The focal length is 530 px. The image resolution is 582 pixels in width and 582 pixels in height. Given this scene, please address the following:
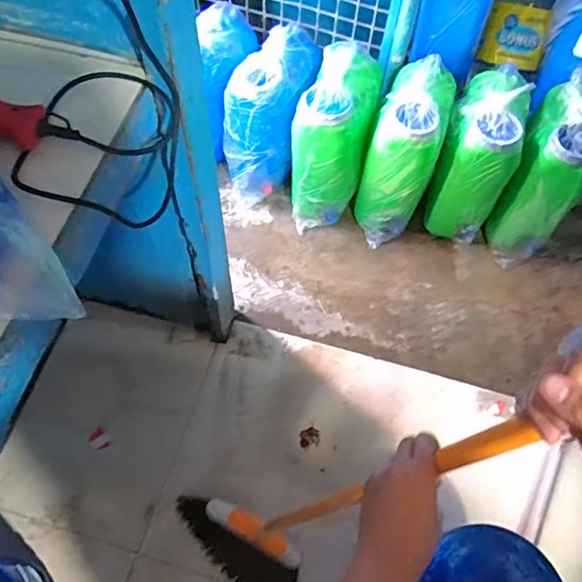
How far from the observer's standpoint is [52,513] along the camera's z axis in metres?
1.261

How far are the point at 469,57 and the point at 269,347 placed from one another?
3.260ft

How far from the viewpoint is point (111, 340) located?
4.542 ft

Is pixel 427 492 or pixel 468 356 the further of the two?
pixel 468 356

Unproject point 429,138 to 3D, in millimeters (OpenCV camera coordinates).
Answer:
(349, -384, 1342)

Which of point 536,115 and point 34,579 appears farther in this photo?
point 536,115

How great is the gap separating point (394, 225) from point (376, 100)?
14.28 inches

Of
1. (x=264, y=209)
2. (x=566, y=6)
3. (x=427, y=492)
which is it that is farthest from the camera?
(x=264, y=209)

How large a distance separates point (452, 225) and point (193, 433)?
0.954 metres

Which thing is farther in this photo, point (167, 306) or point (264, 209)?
point (264, 209)

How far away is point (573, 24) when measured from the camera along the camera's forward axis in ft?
4.517

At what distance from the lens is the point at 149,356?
4.572 feet

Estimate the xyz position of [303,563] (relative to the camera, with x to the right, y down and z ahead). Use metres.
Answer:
(0.028, 0.604, 1.183)

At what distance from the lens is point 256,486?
1.287 m

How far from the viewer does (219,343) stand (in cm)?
141.9

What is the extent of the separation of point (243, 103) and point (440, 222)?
67.4 cm

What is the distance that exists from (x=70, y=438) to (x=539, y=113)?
151.1 cm

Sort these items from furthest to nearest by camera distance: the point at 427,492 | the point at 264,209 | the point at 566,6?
the point at 264,209, the point at 566,6, the point at 427,492

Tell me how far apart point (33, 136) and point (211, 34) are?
100.2 cm

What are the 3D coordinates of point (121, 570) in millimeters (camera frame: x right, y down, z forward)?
(-381, 630, 1201)

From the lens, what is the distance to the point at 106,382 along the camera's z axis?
4.528ft

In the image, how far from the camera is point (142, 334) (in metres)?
1.393

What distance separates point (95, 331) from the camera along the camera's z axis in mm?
1377
